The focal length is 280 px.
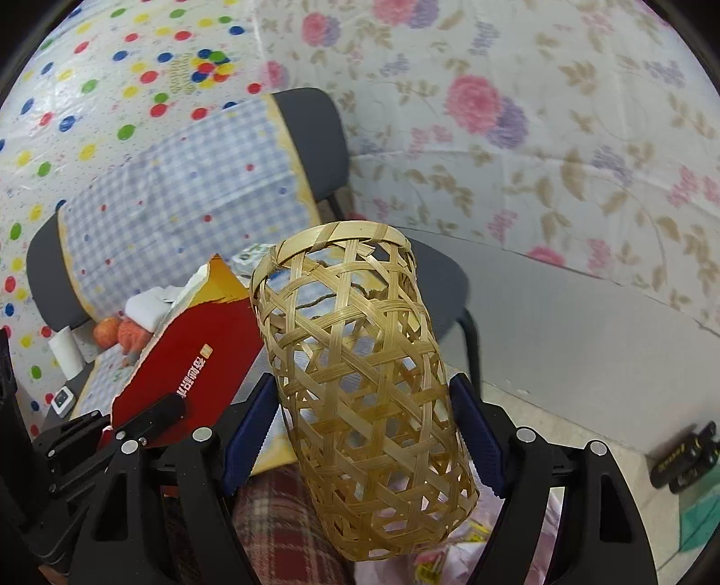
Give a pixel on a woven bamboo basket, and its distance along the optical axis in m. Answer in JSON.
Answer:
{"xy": [360, 387], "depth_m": 0.091}

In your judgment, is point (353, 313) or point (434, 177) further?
point (434, 177)

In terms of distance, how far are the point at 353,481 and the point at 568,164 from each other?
473 mm

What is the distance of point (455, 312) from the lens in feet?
0.98

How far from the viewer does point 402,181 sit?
564 mm

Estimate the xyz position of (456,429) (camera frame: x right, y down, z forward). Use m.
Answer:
(0.038, 0.050, 0.101)

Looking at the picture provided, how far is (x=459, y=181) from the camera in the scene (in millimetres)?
464

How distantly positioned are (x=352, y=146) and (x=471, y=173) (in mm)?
318

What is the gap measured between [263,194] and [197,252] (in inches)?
7.01

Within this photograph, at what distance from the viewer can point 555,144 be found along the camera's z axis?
0.29 m

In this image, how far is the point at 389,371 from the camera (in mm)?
92

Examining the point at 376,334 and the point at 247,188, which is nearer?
the point at 376,334

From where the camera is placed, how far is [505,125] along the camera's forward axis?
1.100ft

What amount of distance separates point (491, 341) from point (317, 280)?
0.63m

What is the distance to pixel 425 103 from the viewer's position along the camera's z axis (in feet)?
1.35

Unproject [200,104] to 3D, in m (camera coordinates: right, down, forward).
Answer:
(-0.459, -0.572, 0.523)

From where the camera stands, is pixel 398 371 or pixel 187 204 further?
pixel 187 204

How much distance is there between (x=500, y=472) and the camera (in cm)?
6.3
